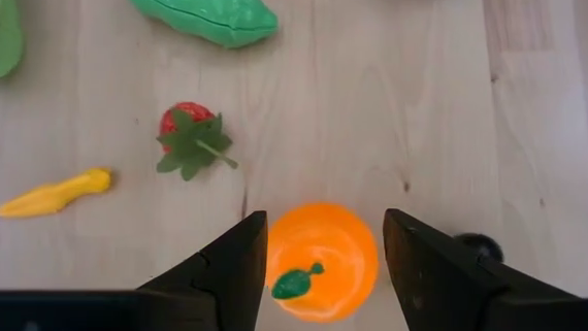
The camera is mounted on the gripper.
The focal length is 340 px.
- camera depth of the surface at (347, 307) (centimeters): 13.0
- orange toy fruit position in the image: (322, 260)
